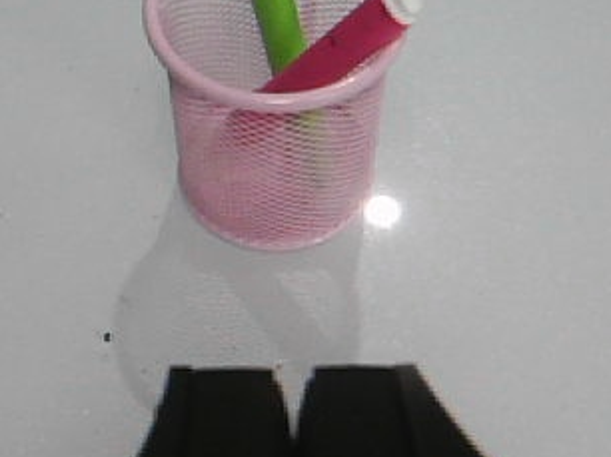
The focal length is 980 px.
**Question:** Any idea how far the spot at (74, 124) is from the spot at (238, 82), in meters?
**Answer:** Around 0.075 m.

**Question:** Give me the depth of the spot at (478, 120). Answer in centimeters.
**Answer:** It's 42.9 cm away.

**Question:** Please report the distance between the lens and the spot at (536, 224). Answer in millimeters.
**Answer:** About 402 mm.

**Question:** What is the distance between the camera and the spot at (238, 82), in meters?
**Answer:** Close to 0.411 m.

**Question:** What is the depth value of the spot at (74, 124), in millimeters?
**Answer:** Somewhere near 423 mm.

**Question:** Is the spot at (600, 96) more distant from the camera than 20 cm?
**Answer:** yep

